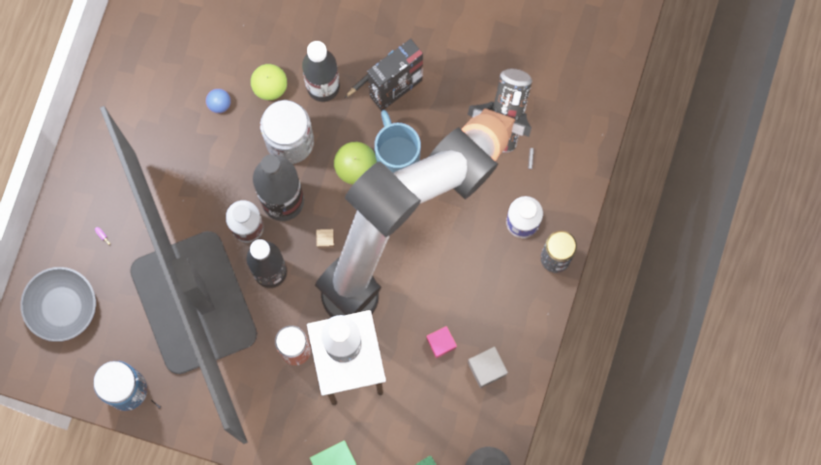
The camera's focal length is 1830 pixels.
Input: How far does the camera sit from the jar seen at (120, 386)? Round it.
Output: The jar seen at (120, 386) is at a depth of 3.1 metres.
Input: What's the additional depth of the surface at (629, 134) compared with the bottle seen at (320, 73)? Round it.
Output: Measured from the camera, the surface at (629, 134) sits behind the bottle seen at (320, 73) by 1.1 metres.
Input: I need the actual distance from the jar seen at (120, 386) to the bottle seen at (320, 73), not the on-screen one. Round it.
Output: The straight-line distance between the jar seen at (120, 386) and the bottle seen at (320, 73) is 0.6 metres.
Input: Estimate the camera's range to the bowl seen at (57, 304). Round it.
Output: The bowl seen at (57, 304) lies at roughly 3.2 metres from the camera.
